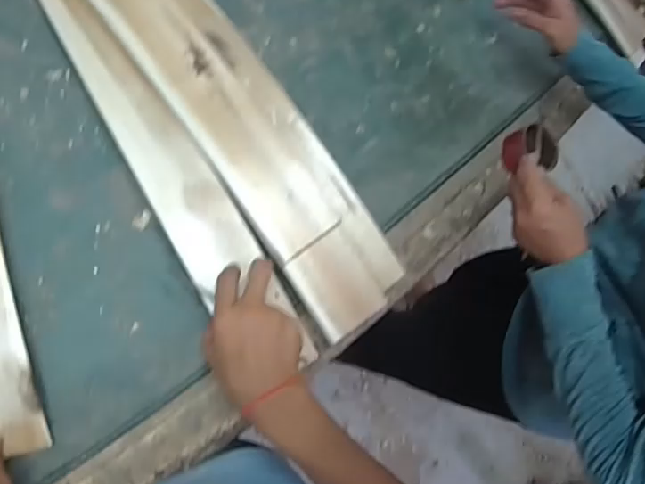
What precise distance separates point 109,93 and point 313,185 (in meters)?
0.222

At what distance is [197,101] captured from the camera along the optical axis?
50.6 centimetres

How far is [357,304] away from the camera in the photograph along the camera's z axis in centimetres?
52.7

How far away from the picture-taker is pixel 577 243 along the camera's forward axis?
515mm

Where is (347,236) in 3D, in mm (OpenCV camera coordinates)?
(25, -5, 549)

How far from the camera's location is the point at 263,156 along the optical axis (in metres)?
0.514

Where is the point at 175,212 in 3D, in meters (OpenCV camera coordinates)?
(-0.136, -0.029, 0.502)

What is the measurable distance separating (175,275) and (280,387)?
175 millimetres

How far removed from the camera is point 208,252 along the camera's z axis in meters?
0.504

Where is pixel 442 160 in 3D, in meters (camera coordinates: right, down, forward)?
(0.147, -0.097, 0.651)

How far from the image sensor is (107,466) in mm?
463

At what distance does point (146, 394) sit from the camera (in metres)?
0.486

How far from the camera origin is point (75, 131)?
524mm

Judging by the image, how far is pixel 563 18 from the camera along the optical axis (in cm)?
58.7

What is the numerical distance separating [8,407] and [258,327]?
248 mm
